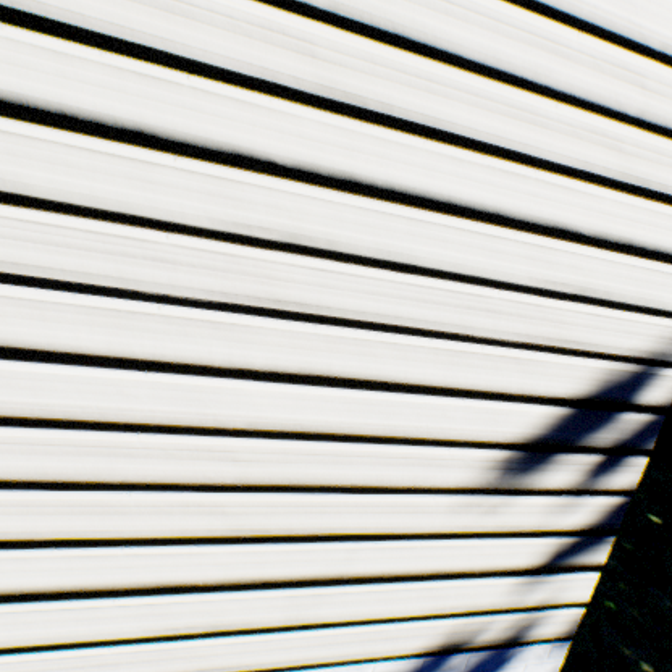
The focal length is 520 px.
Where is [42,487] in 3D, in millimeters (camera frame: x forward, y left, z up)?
(1327, 684, -349)

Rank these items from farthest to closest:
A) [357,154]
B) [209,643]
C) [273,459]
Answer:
[209,643]
[273,459]
[357,154]

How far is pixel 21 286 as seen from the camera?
114 cm

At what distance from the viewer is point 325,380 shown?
1.38 metres

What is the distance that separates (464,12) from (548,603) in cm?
198

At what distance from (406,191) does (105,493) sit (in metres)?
1.05

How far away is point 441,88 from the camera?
1140mm

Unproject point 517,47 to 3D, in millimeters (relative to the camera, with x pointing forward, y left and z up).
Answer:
(1136, -432, 685)

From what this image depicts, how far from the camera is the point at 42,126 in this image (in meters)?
1.03

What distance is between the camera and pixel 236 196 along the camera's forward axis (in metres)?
1.15

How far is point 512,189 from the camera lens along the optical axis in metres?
1.27

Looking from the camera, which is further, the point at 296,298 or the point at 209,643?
the point at 209,643

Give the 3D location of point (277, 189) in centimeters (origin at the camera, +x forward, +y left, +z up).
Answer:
(116, 13, 33)

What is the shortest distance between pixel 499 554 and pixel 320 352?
102 centimetres

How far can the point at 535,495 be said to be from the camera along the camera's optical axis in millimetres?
1712

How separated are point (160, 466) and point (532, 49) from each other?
1368 mm

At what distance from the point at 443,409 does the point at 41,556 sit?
1.09 meters

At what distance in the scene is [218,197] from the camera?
3.75 ft

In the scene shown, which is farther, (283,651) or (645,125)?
(283,651)

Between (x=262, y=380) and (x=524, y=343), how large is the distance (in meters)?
0.75

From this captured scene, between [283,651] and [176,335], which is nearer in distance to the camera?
[176,335]

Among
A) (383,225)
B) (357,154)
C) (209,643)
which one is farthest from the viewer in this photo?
(209,643)

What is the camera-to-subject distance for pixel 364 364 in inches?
54.4
